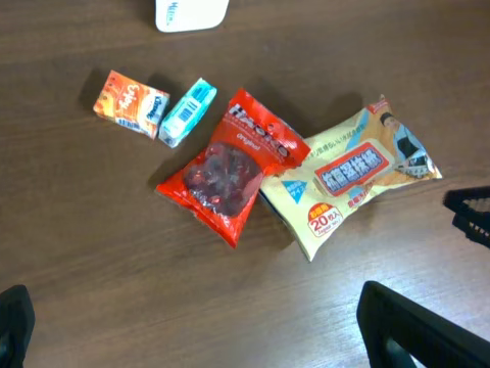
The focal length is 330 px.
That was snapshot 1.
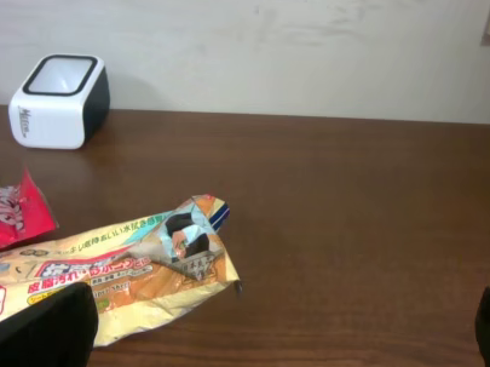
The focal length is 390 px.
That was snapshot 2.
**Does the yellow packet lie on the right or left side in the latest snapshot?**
left

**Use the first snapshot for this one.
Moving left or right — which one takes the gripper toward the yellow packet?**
right

